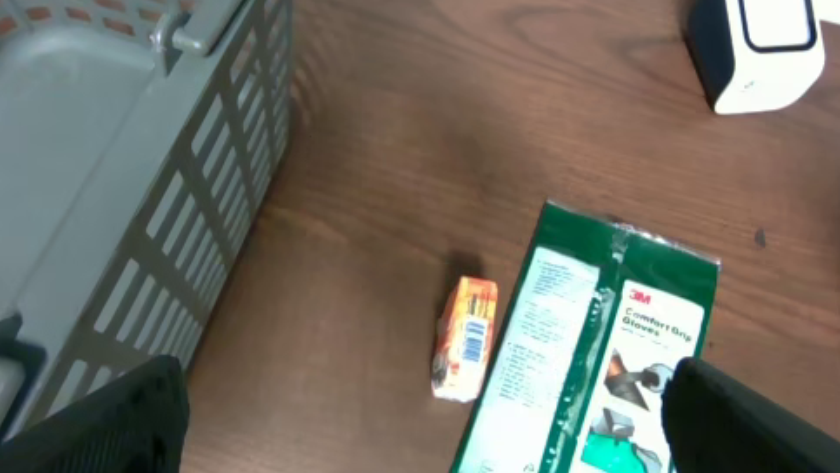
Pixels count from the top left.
Q: What's the camera depth reading for the package seen at (465,326) (centimeters)?
A: around 36.4 cm
Q: the package seen at (465,326) how wide
Answer in centimeters.
A: around 3.3 cm
Q: how big is the package seen at (465,326) lengthwise
Answer in centimeters.
A: around 7.7 cm
